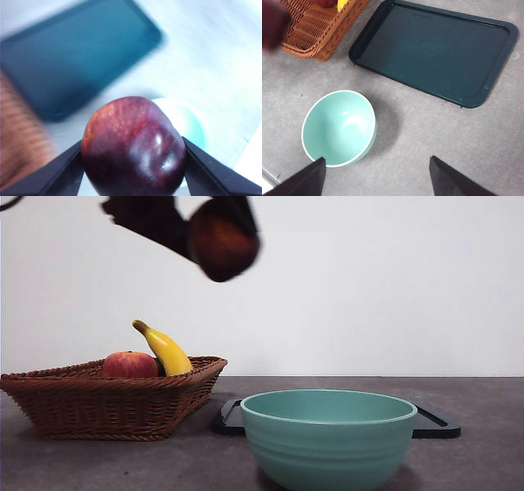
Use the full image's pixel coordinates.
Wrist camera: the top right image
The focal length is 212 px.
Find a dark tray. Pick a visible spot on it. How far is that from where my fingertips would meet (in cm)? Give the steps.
Where the fingertips would meet: at (378, 163), depth ≈ 12.3 cm
Dark tray: at (435, 52), depth ≈ 37.2 cm
Forward = object depth - fingertip depth = 37.2 - 12.3 = 24.9 cm
Right of the fingertips ≈ 10.0 cm
Down from the fingertips ≈ -13.4 cm
Distance = √(forward² + right² + down²) = √(24.9² + 10.0² + (-13.4)²) = 30.0 cm
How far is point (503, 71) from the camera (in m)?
0.328
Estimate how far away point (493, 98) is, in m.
0.318
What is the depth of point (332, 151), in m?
0.359
